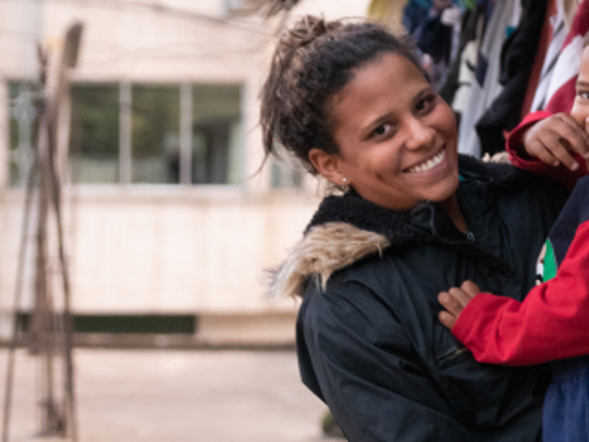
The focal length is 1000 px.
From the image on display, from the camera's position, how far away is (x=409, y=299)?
1.63 metres

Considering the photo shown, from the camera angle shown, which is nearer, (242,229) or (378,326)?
(378,326)

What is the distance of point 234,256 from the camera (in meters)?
16.0

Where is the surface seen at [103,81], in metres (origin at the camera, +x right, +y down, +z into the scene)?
(-2.92, -2.14, 15.85)

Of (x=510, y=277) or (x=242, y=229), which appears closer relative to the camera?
(x=510, y=277)

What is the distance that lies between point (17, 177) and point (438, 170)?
1539 centimetres

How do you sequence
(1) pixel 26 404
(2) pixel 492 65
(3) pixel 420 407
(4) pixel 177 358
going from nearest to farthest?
(3) pixel 420 407 < (2) pixel 492 65 < (1) pixel 26 404 < (4) pixel 177 358

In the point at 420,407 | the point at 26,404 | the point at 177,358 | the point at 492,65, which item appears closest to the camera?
the point at 420,407

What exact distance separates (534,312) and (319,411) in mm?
8195

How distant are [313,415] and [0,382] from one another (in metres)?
4.25

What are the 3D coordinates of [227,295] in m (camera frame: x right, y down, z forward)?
(-1.06, 1.19, 16.10)

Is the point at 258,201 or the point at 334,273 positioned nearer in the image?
the point at 334,273

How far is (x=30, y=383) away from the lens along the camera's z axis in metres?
11.7

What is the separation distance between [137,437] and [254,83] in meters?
8.02

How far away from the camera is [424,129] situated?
5.36 feet

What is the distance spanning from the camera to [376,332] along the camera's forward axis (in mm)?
1572

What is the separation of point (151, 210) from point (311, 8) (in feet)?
14.1

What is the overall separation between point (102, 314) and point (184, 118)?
11.7ft

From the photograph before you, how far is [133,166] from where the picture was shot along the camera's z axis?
1626cm

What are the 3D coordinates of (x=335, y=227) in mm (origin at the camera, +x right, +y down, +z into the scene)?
(71, 11, 1705)

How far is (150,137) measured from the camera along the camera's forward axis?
52.6ft

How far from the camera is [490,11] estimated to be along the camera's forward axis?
333 centimetres

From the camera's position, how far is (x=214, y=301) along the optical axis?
635 inches
